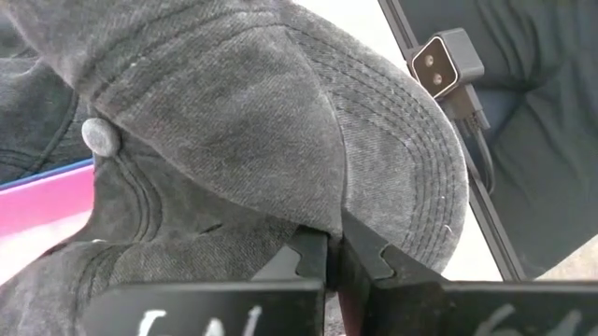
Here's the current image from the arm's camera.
Q1. Which is at a greater distance from the camera, the point at (46, 29) or the point at (145, 191)?
A1. point at (145, 191)

Q2. Estimate how far from the lens the point at (476, 61) is. Answer in centimeters. Round it. Digits only.
A2. 24

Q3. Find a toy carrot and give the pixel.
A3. Not in this picture

Q4. I'd like the distance from the camera to the brim at (411, 177). Answer in centimeters. Round it. Digits only.
A4. 12

